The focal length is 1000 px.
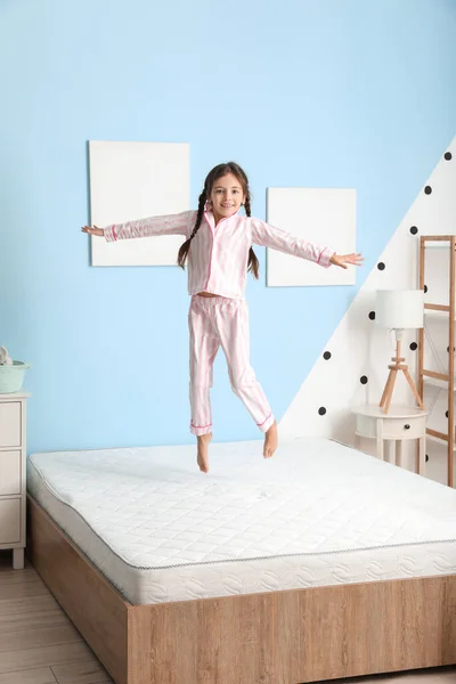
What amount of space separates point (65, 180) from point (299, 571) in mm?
2247

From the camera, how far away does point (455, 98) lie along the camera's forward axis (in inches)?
199

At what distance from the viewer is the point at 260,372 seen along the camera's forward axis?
15.9 feet

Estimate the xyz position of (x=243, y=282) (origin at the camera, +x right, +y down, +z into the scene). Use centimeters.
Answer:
(6, -22, 369)

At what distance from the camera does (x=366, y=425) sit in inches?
191

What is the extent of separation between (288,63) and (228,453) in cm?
186

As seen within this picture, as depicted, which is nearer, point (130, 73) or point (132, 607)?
point (132, 607)

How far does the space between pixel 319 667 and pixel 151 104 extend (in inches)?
105

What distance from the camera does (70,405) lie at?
4.53 m

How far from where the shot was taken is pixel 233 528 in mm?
3219

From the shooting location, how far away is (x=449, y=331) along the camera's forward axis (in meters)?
4.89

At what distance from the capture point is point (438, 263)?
5141 millimetres

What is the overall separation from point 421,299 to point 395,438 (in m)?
0.68

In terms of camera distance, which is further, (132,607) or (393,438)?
(393,438)

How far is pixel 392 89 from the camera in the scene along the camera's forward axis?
16.2 feet

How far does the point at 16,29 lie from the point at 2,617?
244cm

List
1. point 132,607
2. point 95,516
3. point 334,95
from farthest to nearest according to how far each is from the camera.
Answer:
point 334,95 > point 95,516 > point 132,607

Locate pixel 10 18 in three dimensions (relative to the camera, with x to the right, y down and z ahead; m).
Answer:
(-0.93, -1.38, 4.29)

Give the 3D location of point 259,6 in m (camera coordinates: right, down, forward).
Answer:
(0.15, -1.56, 4.66)

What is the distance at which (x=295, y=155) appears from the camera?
4797 mm

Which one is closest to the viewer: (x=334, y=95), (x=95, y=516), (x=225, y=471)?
(x=95, y=516)

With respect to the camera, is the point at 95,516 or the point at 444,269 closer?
the point at 95,516

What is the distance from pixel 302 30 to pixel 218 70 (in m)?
0.47
